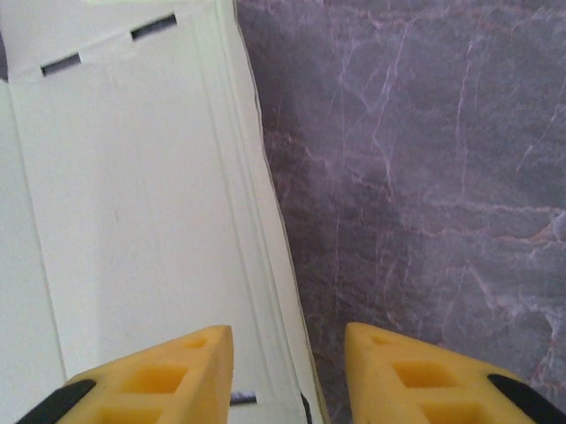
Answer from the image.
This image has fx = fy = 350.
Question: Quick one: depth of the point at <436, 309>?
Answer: About 4.5 in.

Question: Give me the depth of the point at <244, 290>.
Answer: About 5.1 in.

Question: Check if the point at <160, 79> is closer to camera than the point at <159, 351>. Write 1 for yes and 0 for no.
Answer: 0

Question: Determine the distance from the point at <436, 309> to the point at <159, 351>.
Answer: About 3.5 in.

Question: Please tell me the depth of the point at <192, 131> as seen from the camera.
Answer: About 5.2 in.

